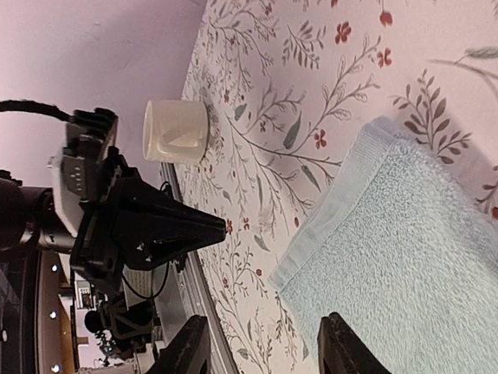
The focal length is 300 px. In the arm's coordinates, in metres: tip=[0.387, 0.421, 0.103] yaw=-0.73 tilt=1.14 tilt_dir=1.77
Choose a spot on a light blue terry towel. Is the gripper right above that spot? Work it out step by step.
Light blue terry towel: pixel (398, 253)
Spot straight below the gripper: (398, 286)
Gap right in the image ≈ 0.001 m
Gap up in the image ≈ 0.017 m
Image right, in the arm's axes = (cos(yaw), sin(yaw)) = (cos(-0.73), sin(-0.73)) = (0.745, -0.667)
Image up, in the arm's axes = (-sin(yaw), cos(yaw)) = (0.667, 0.745)
Move = gap right × image right + gap up × image up = 0.001 × (0.745, -0.667) + 0.017 × (0.667, 0.745) = (0.012, 0.012) m
Goal = tip + move = (0.387, 0.421) + (0.012, 0.012) = (0.399, 0.433) m
Length of the move = √(0.012² + 0.012²) = 0.017 m
Lined up (within 0.02 m)? 0.017 < 0.02, so yes
